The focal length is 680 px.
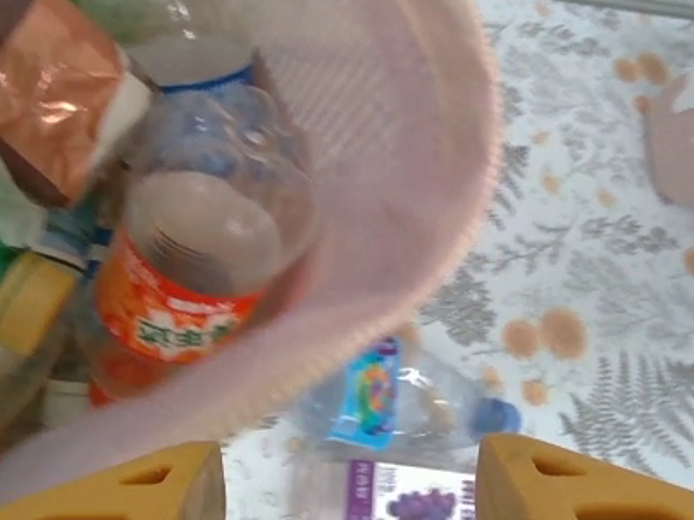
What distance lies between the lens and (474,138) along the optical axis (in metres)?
0.17

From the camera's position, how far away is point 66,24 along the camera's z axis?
195 millimetres

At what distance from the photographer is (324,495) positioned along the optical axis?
39.3 centimetres

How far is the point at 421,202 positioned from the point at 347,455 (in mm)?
254

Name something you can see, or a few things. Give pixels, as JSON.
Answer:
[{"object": "orange-labelled clear bottle", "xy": [198, 260]}]

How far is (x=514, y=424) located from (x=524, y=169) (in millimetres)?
223

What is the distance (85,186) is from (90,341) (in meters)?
0.07

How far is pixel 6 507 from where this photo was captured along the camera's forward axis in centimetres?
7.3

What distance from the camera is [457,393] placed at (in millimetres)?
470

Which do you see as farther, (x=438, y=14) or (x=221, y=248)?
(x=221, y=248)

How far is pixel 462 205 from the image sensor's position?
0.505 ft

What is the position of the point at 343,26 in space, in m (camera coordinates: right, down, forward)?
(-0.001, -0.078, 0.222)

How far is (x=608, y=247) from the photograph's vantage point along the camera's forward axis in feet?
1.90

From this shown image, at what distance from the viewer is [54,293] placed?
0.21 m

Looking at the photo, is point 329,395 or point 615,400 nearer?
point 329,395

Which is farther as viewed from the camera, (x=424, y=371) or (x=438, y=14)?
(x=424, y=371)

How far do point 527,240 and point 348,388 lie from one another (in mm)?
231

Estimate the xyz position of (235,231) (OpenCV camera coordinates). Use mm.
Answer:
(-34, -9, 207)
